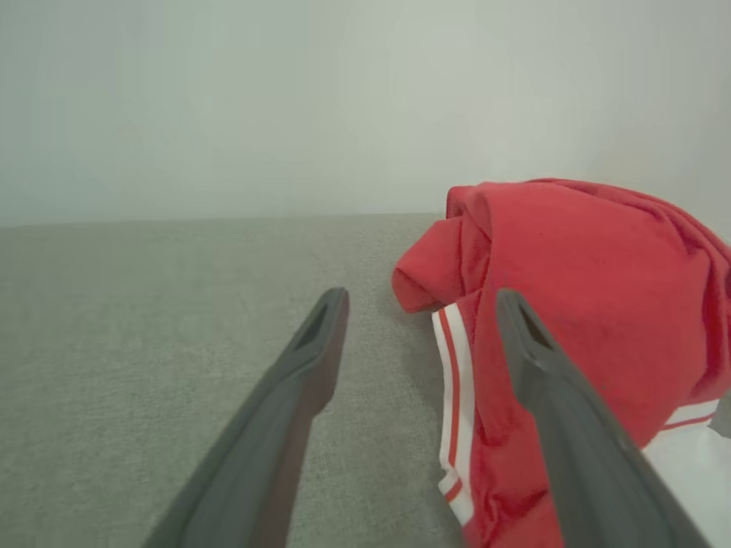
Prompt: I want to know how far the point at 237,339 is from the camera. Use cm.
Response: 21.9cm.

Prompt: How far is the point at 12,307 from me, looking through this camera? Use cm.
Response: 22.6cm.

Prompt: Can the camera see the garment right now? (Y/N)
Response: Y.

